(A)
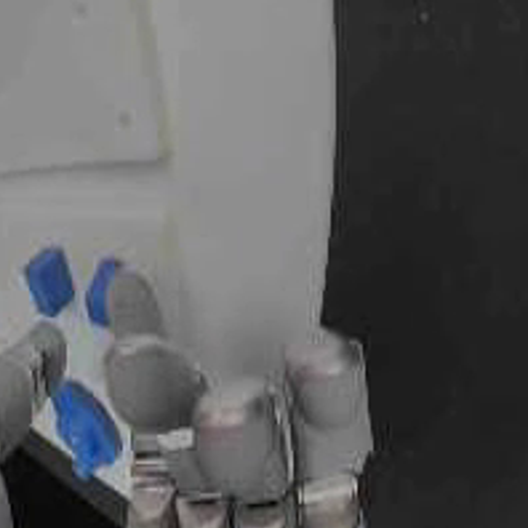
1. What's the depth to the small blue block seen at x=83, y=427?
around 7.7 in
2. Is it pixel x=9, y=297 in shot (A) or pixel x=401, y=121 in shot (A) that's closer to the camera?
pixel x=401, y=121 in shot (A)
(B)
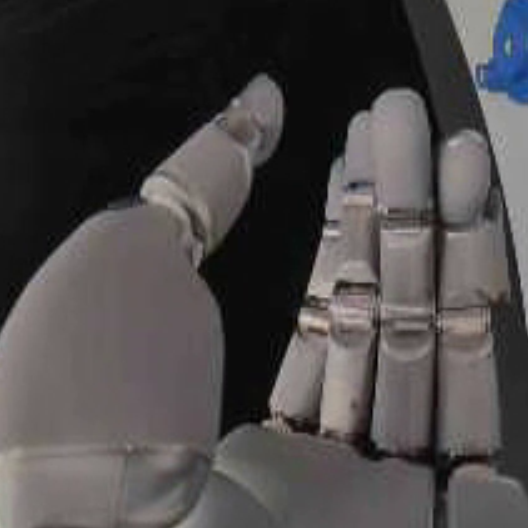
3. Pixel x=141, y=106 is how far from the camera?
around 34.4 in
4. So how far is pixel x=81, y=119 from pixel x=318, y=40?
around 28.9 in
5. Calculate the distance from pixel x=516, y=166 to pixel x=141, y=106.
around 35.7 in
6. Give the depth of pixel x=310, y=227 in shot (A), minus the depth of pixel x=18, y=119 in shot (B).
-33.7 in
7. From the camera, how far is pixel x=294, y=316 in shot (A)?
around 5.0 in
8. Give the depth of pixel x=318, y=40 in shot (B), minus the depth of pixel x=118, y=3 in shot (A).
26.9 in
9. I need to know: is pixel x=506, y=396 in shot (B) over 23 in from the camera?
nope
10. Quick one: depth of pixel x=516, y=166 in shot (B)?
around 8.3 in
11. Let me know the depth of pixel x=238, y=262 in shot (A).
around 5.0 in
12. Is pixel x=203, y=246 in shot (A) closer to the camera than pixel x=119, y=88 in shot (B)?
yep
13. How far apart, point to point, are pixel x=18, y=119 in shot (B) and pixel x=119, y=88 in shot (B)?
around 17.7 in
